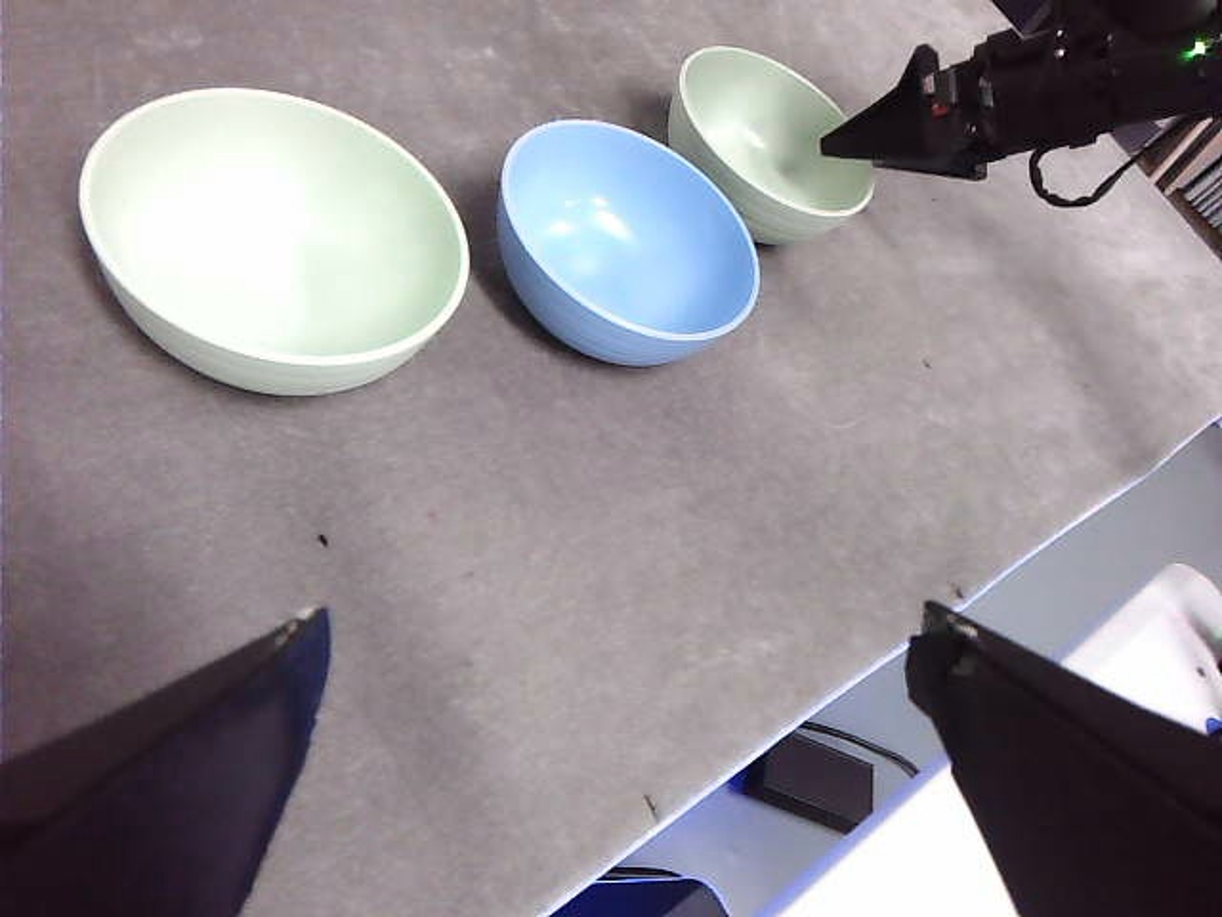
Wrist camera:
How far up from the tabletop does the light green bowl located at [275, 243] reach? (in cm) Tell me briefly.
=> It's 5.7 centimeters tall.
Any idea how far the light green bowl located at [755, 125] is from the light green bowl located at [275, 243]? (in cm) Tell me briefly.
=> Just about 34.6 centimeters.
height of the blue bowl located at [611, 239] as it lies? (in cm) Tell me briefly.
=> I'd say 5.7 centimeters.
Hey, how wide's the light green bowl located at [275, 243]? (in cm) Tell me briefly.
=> That'd be about 13.7 centimeters.
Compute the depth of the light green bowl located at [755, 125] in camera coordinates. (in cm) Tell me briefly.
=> Roughly 58.9 centimeters.
